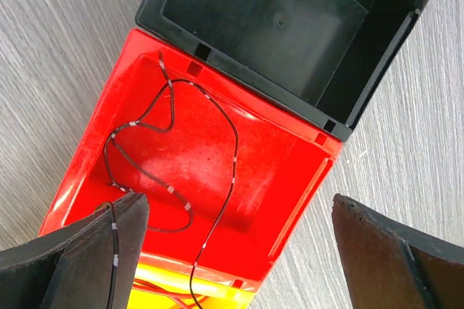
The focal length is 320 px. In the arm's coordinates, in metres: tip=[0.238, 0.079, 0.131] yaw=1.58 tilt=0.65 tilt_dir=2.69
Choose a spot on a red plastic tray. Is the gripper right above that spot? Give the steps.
Red plastic tray: at (286, 156)
Spot straight below the gripper: (194, 145)
Gap right in the picture ≈ 0.080 m
Gap up in the picture ≈ -0.016 m
Picture right, in the arm's axes = (cos(yaw), sin(yaw)) = (cos(1.58), sin(1.58)) = (-0.009, 1.000)
Picture up, in the arm's axes = (-sin(yaw), cos(yaw)) = (-1.000, -0.009)
Move = gap right × picture right + gap up × picture up = 0.080 × (-0.009, 1.000) + (-0.016) × (-1.000, -0.009) = (0.015, 0.080) m
Goal = tip + move = (0.238, 0.079) + (0.015, 0.080) = (0.253, 0.159) m
Distance to move = √(0.015² + 0.080²) = 0.081 m
Lined up (within 0.02 m)? 0.081 ≥ 0.02, so no
